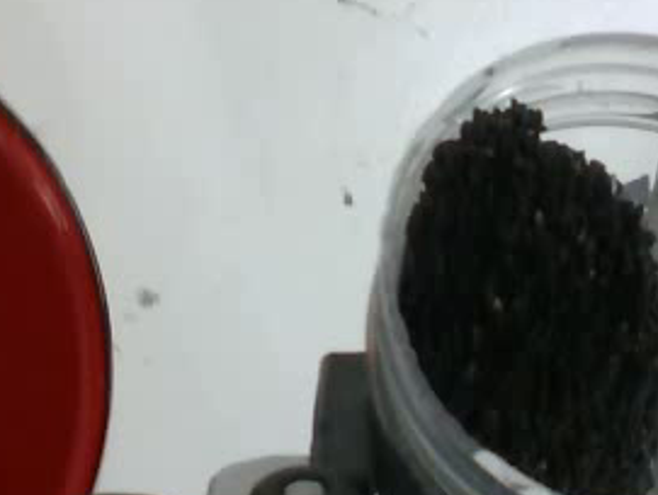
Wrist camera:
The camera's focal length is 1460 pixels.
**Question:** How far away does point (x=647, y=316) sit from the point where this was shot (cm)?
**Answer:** 19 cm

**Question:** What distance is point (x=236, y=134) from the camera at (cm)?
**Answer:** 48 cm

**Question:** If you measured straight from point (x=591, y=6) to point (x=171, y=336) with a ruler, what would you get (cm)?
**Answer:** 28 cm

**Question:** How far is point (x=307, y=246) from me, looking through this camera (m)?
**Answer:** 0.50 m

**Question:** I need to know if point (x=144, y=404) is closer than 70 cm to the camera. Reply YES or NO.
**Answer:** YES

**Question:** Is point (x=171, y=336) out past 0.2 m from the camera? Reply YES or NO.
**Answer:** YES

